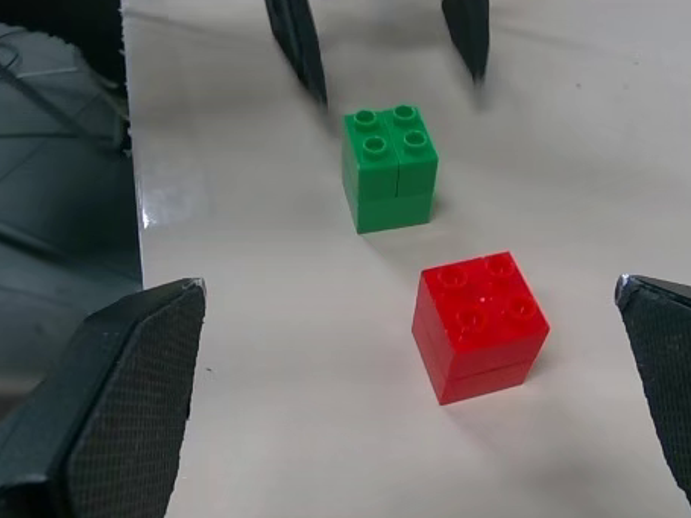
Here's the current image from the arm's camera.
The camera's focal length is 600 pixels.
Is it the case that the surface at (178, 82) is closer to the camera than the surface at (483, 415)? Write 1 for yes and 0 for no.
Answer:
0
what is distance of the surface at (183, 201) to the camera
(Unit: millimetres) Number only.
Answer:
250
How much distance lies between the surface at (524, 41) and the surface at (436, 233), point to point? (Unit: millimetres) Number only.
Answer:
143
